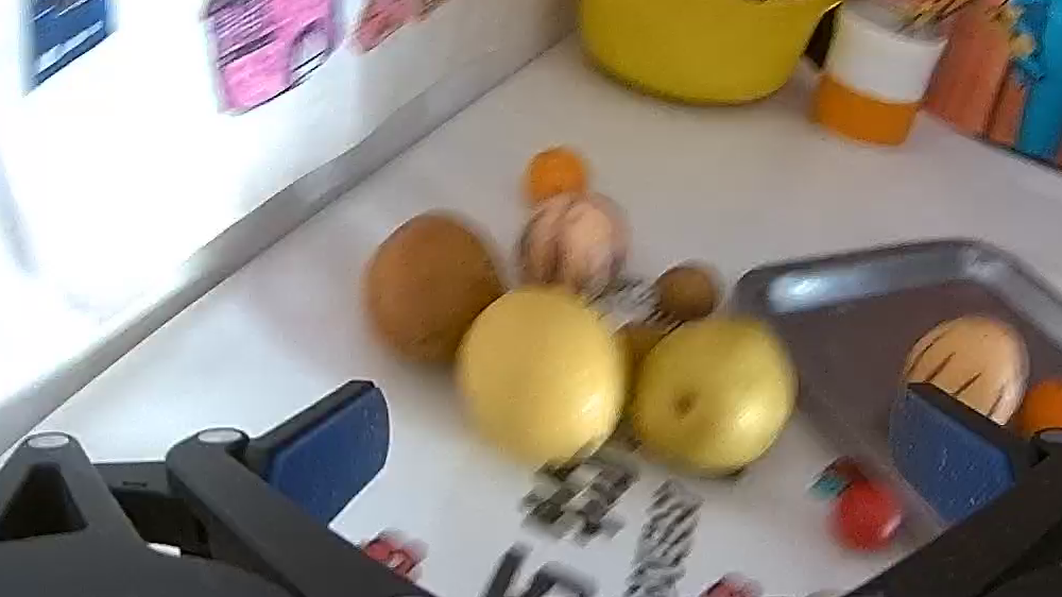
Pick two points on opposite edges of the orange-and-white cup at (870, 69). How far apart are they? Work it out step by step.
Actual span ≈ 7.7 cm
Edges: (828, 52), (926, 92)
Apparent span = √((926 − 828)² + (92 − 52)²) = 106 px
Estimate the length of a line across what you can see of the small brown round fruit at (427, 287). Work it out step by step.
Actual span ≈ 5.2 cm
Edges: (386, 341), (472, 229)
Apparent span = √((472 − 386)² + (341 − 229)²) = 141 px
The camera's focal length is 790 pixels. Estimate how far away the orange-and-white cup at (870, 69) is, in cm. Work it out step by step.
Depth = focal length × actual span ÷ apparent span = 790 × 7.7 ÷ 106 = 57.4 cm
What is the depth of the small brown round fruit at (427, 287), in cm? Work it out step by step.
Depth = focal length × actual span ÷ apparent span = 790 × 5.2 ÷ 141 = 29.1 cm
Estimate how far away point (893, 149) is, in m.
0.573
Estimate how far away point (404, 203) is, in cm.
37.5
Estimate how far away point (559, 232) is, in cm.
32.5
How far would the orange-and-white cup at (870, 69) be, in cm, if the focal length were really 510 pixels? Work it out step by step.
Depth = focal length × actual span ÷ apparent span = 510 × 7.7 ÷ 106 = 37.0 cm
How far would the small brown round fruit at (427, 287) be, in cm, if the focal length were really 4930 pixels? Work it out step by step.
Depth = focal length × actual span ÷ apparent span = 4930 × 5.2 ÷ 141 = 181.8 cm
